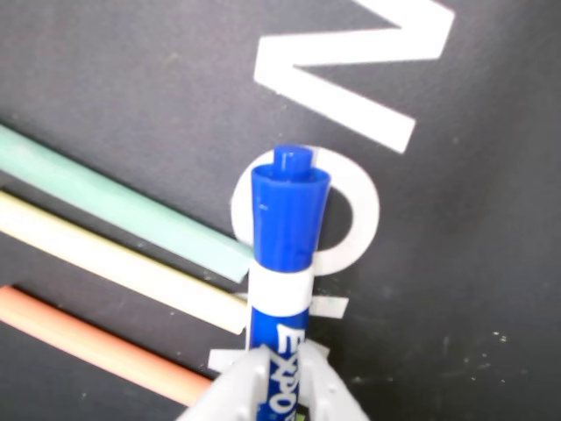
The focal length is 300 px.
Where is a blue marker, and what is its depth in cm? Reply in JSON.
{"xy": [291, 189], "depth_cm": 6.2}
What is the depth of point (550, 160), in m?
0.071
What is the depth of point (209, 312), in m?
0.088
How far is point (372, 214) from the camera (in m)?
0.080
